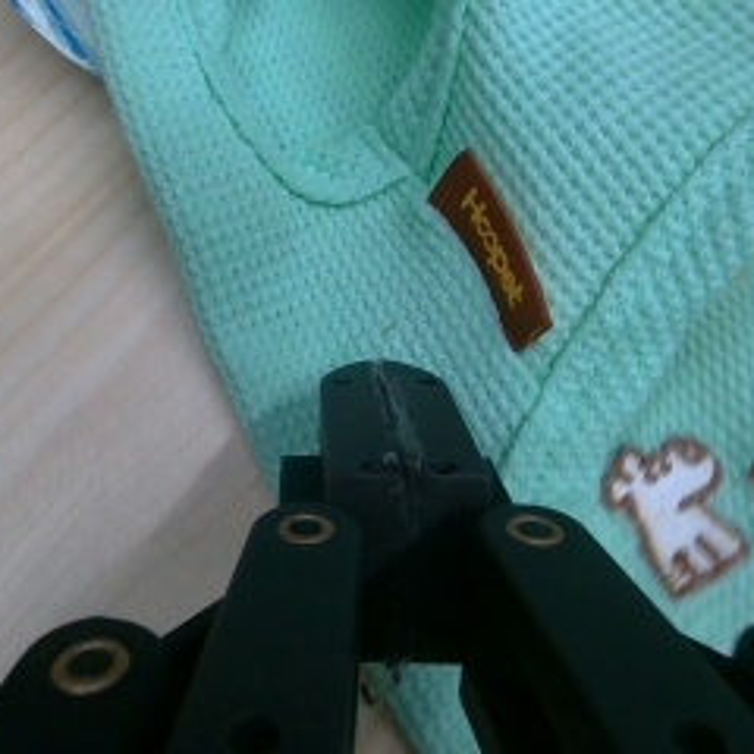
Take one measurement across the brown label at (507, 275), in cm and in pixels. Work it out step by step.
True size ≈ 3.3 cm
Opposite edges: (449, 170), (541, 335)
Size in pixels = √((541 - 449)² + (335 - 170)²) = 189 px
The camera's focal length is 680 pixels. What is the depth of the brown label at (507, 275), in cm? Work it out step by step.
Depth = focal length · true size / size in pixels = 680 · 3.3 / 189 = 11.9 cm
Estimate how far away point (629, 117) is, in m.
0.109
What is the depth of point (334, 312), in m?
0.102
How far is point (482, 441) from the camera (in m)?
0.096
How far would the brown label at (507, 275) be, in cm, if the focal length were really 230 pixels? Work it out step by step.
Depth = focal length · true size / size in pixels = 230 · 3.3 / 189 = 4.0 cm
